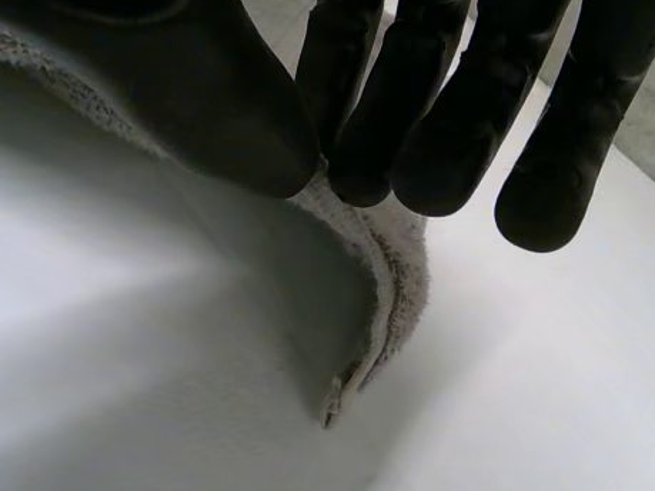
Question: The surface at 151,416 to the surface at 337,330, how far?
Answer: 6.8cm

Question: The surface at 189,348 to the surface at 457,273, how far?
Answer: 13.9cm

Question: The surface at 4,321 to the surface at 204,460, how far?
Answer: 5.9cm

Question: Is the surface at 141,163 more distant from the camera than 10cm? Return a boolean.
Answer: true

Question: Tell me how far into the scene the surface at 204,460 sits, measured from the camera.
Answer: 14.1cm

